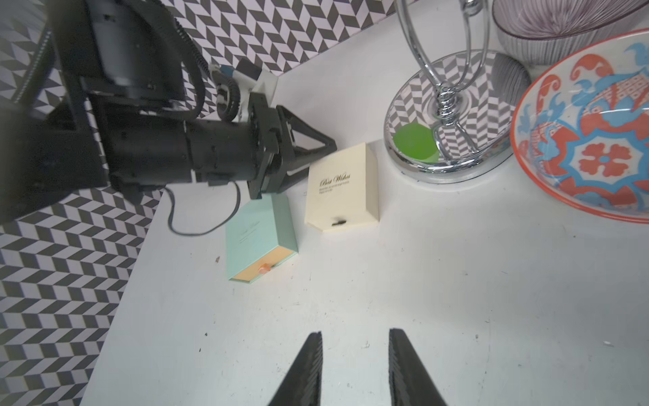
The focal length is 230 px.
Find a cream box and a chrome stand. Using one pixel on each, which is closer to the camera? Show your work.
Cream box: pixel (342, 189), depth ≈ 25.6 cm
Chrome stand: pixel (471, 151), depth ≈ 20.5 cm
Comparison: 20.5 < 25.6
Answer: chrome stand
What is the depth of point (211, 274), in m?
0.35
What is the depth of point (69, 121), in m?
0.16
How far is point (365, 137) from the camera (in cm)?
30.2
